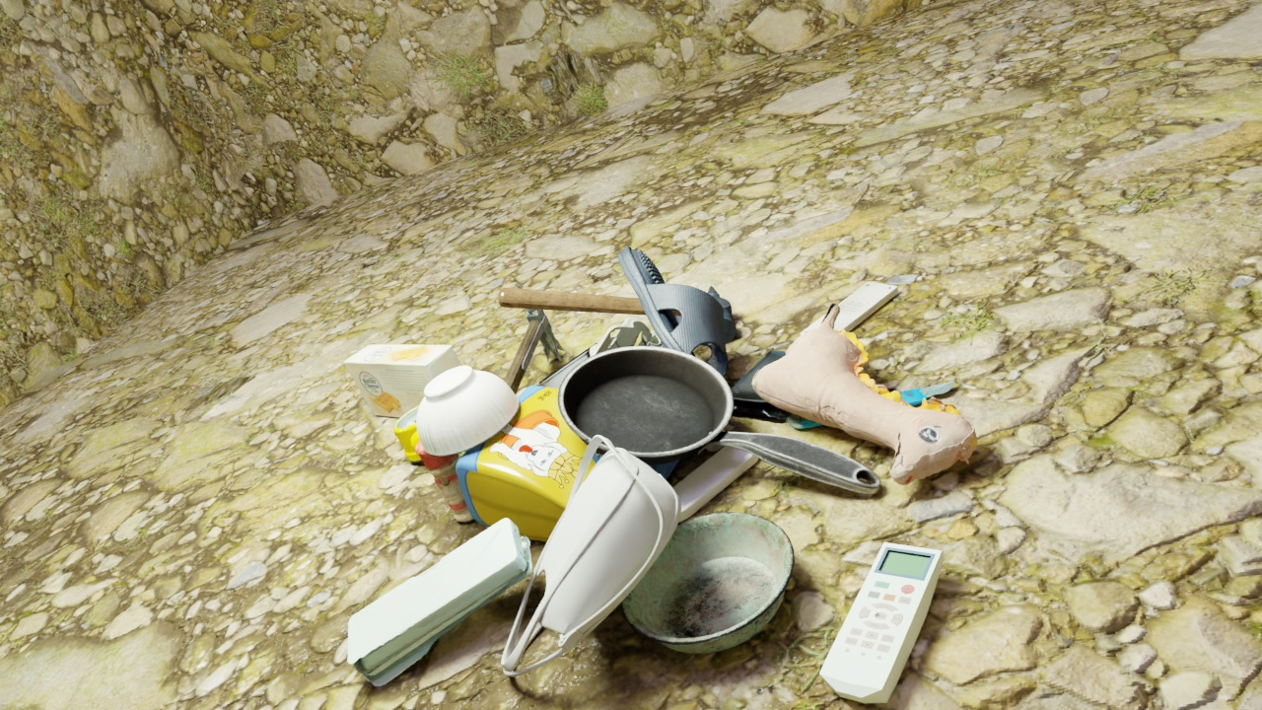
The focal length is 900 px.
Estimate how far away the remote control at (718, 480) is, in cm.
95.0
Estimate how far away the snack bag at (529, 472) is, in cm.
99.4
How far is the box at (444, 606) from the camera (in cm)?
87.8
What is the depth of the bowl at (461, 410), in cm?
100.6
